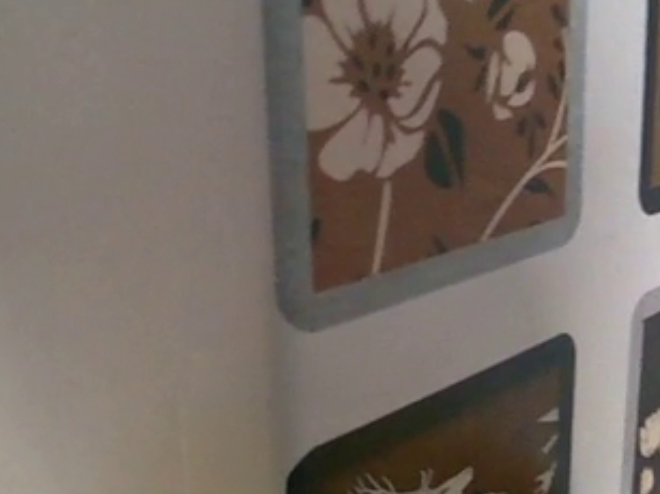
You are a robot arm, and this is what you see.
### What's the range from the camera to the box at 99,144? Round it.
7 cm.

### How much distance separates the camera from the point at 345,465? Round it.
7 cm.

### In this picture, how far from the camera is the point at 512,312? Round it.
8 cm.

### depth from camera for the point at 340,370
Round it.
6 cm.

